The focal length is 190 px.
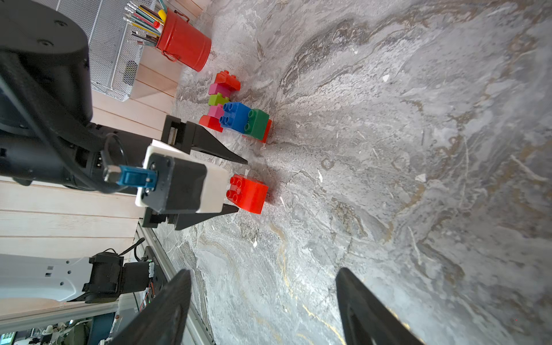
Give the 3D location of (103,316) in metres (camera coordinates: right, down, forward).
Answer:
(-0.545, 0.462, 0.651)

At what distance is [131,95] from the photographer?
2.147 feet

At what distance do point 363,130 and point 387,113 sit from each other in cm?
2.2

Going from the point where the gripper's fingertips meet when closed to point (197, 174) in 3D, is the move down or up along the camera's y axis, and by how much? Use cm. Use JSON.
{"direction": "up", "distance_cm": 4.8}

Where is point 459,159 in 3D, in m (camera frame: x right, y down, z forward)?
(0.127, -0.006, 0.126)

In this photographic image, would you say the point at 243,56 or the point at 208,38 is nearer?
the point at 243,56

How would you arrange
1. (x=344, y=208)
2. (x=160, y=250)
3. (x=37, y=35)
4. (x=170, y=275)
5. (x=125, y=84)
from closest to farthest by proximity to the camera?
1. (x=37, y=35)
2. (x=344, y=208)
3. (x=170, y=275)
4. (x=160, y=250)
5. (x=125, y=84)

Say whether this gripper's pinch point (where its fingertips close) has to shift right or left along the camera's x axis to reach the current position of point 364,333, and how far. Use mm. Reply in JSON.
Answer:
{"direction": "right", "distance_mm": 40}

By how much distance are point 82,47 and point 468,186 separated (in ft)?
0.850

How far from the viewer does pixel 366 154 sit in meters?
0.170

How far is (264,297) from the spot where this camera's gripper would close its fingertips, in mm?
157

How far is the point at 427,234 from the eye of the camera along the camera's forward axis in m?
0.131

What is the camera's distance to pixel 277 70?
29.0cm

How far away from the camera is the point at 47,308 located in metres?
0.591

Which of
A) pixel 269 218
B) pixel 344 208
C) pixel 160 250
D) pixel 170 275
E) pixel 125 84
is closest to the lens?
pixel 344 208

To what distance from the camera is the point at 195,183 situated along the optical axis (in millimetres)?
117

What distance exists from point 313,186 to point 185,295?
15.1 centimetres

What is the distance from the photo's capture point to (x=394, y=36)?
17.2 cm

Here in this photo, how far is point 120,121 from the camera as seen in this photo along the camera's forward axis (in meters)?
0.648

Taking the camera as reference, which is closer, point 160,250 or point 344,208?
point 344,208

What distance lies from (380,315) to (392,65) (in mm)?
183

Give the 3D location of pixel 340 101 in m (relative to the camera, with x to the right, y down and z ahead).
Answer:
(0.078, -0.067, 0.201)

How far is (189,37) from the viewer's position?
498 millimetres

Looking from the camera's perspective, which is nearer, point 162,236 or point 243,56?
point 243,56

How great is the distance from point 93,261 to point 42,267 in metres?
0.071

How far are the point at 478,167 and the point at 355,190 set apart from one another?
0.249ft

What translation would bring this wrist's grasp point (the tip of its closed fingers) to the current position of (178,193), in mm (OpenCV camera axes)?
(-50, -38, 15)
